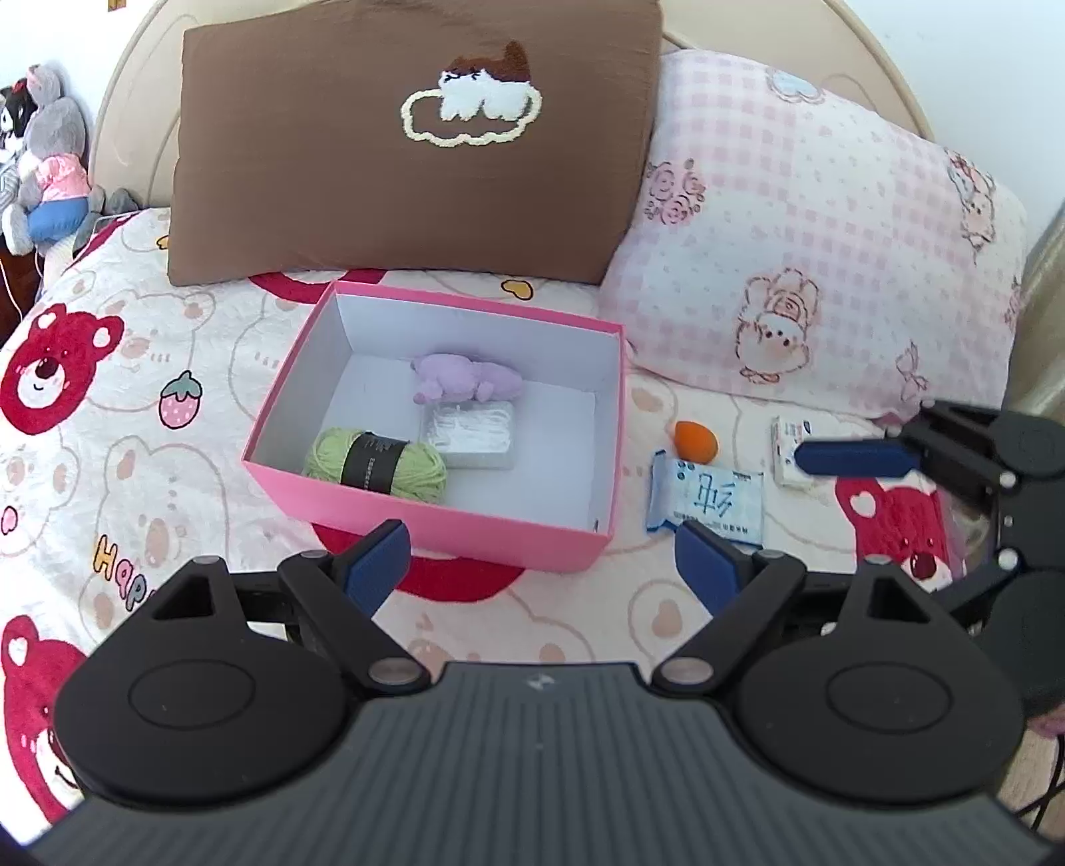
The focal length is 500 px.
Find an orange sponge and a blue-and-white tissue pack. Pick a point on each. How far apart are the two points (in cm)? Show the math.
Orange sponge: pixel (696, 439), depth ≈ 48.2 cm
Blue-and-white tissue pack: pixel (705, 500), depth ≈ 45.6 cm
Offset in the image plane ≈ 5.8 cm
Depth offset = 48.2 - 45.6 = 2.6 cm
Total distance = √(offset in the image plane² + depth offset²) = √(5.8² + 2.6²) = 6.4 cm
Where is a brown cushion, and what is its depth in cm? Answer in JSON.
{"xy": [413, 139], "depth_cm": 47.5}
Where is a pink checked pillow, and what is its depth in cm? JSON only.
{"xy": [819, 246], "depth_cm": 48.0}
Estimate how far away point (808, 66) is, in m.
0.432
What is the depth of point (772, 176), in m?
0.457
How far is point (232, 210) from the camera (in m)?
0.510
